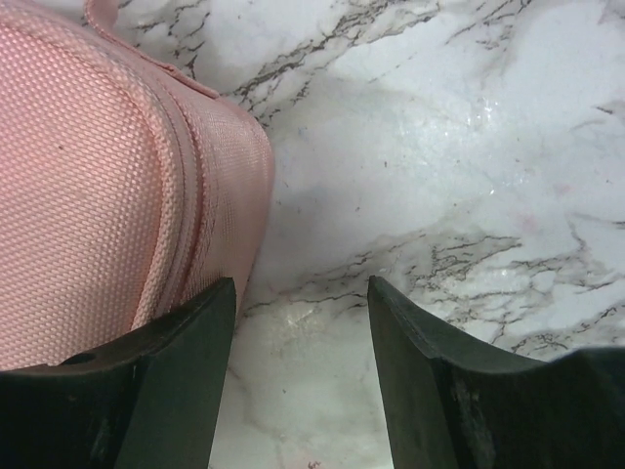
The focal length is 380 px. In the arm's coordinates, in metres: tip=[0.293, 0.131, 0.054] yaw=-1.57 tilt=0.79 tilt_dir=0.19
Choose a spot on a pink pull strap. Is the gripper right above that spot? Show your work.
Pink pull strap: pixel (101, 23)
Where the gripper would land: (317, 268)
Gap right in the picture: about -0.104 m
Gap up in the picture: about 0.120 m
Picture right, in the arm's axes = (cos(yaw), sin(yaw)) = (cos(-1.57), sin(-1.57)) = (0.001, -1.000)
Picture up, in the arm's axes = (-sin(yaw), cos(yaw)) = (1.000, 0.001)
Move = gap right * picture right + gap up * picture up = -0.104 * (0.001, -1.000) + 0.120 * (1.000, 0.001) = (0.120, 0.104) m
New position = tip + move = (0.293, 0.131) + (0.120, 0.104) = (0.413, 0.235) m
Distance to move = sqrt(0.120^2 + 0.104^2) = 0.159 m
Lined up (within 0.02 m)? 0.159 >= 0.02, so no
